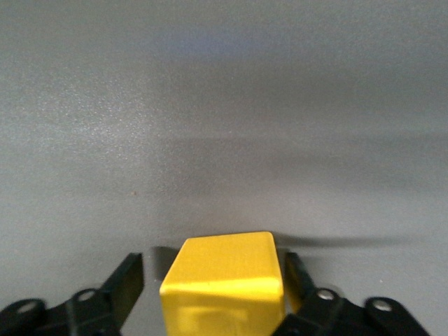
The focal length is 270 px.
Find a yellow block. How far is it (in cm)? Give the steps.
Pixel: (221, 288)
Edges: (159, 291), (281, 282)
Apparent span = sqrt((281 - 159)^2 + (291 - 282)^2) = 122 px
Actual span ≈ 4.8 cm
Depth = focal length * actual span / apparent span = 270 * 4.8 / 122 = 10.6 cm
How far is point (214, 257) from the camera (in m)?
0.126
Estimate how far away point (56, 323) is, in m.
0.101
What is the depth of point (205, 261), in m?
0.124
